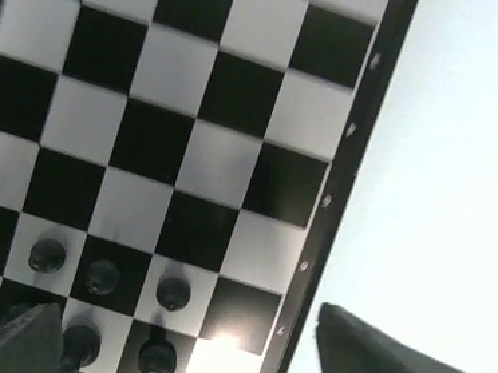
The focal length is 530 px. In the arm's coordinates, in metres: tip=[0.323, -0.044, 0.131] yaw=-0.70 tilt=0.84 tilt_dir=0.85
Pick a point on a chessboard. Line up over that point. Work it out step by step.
Chessboard: pixel (113, 126)
Going straight down, the gripper lands at: (187, 282)
Error right in the picture ≈ -0.032 m
Error up in the picture ≈ 0.069 m
Picture right, in the arm's axes = (cos(yaw), sin(yaw)) = (cos(-0.70), sin(-0.70)) = (0.765, -0.644)
Picture up, in the arm's axes = (-sin(yaw), cos(yaw)) = (0.644, 0.765)
Move = error right × picture right + error up × picture up = -0.032 × (0.765, -0.644) + 0.069 × (0.644, 0.765) = (0.020, 0.073) m
Target = tip + move = (0.323, -0.044) + (0.020, 0.073) = (0.343, 0.029) m
Distance to move = √(0.020² + 0.073²) = 0.076 m
Lined up to begin with (within 0.02 m)? 0.076 ≥ 0.02, so no
